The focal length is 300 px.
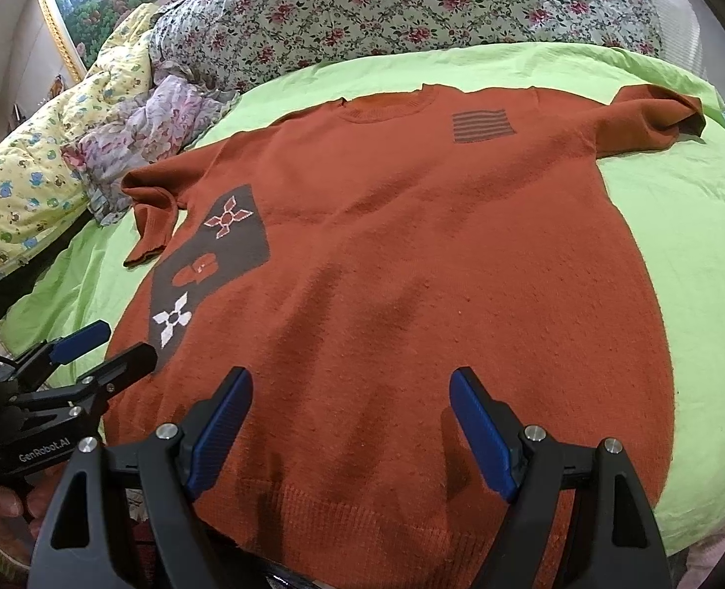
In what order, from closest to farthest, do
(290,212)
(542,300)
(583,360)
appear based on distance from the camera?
(583,360) < (542,300) < (290,212)

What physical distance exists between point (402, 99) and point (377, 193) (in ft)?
0.774

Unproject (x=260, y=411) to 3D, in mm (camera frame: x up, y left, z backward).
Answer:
(-64, 55, -151)

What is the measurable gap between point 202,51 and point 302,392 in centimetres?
77.0

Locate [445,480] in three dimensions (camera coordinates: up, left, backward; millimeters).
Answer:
(-84, -38, -117)

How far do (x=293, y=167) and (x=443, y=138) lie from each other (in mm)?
168

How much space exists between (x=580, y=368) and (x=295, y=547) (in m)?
0.167

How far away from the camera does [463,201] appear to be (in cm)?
21.4

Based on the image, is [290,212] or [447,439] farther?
[290,212]

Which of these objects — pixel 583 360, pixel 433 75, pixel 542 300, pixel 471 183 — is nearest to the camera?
pixel 583 360

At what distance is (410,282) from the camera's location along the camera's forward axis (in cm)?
18.3

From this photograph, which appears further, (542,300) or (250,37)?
(250,37)

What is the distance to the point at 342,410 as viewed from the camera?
5.86 inches

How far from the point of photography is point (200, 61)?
1.610 feet

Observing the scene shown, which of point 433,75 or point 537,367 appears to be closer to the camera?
point 537,367

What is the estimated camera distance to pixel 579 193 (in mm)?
182

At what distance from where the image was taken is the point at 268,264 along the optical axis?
229 millimetres

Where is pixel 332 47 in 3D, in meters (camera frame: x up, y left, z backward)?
(0.499, 0.057, -0.465)

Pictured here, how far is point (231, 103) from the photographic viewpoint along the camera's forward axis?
548 mm

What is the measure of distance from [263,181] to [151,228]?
0.173 metres

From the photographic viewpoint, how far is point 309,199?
10.88 inches

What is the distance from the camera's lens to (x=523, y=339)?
14.4 cm

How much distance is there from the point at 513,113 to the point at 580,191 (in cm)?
15.6
